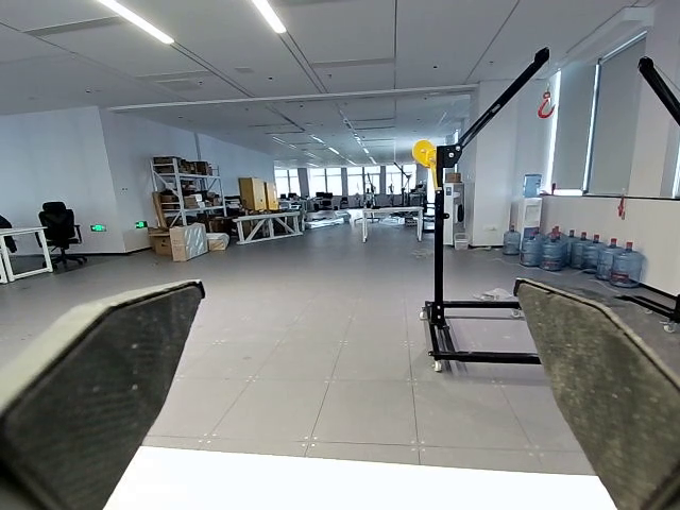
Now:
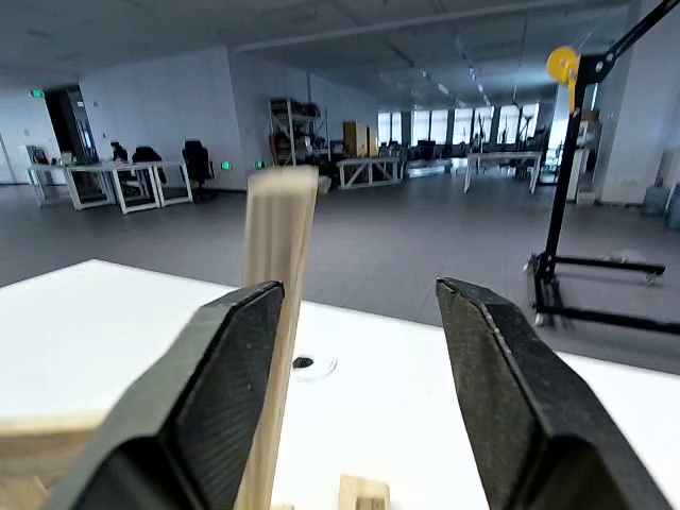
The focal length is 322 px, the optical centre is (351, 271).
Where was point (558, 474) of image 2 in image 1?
on the gripper
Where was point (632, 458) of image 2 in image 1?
on the gripper
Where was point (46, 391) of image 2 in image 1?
out of view
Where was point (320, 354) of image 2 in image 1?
out of view
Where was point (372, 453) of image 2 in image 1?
out of view
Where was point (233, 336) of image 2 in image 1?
on the gripper
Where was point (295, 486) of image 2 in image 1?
out of view
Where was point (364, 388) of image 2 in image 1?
out of view
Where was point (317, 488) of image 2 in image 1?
out of view
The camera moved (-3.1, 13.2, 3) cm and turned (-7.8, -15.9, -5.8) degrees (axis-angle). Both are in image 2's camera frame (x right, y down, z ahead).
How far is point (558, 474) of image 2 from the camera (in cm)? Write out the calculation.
Match in image 1: it moves with the camera, so can't triangulate
Depth ≈ 5.3 cm
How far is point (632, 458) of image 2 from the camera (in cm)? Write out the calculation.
Match in image 1: it moves with the camera, so can't triangulate
Depth ≈ 5.2 cm
